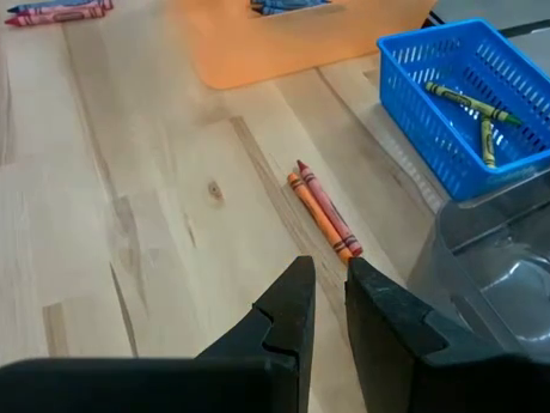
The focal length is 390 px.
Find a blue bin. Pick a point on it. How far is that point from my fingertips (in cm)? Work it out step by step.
Where the fingertips would meet: pixel (338, 278), depth ~ 10.9 cm
Blue bin: pixel (458, 54), depth ~ 36.2 cm
Forward = object depth - fingertip depth = 36.2 - 10.9 = 25.3 cm
Right of the fingertips ~ 13.7 cm
Down from the fingertips ~ -16.6 cm
Distance = sqrt(forward**2 + right**2 + down**2) = sqrt(25.3**2 + 13.7**2 + (-16.6)**2) = 33.2 cm
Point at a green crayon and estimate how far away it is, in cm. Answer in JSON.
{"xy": [468, 102], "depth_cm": 34.9}
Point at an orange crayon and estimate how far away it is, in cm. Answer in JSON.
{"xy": [298, 184], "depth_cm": 29.5}
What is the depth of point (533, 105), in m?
0.318
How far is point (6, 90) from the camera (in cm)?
33.6
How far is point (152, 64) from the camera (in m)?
0.369
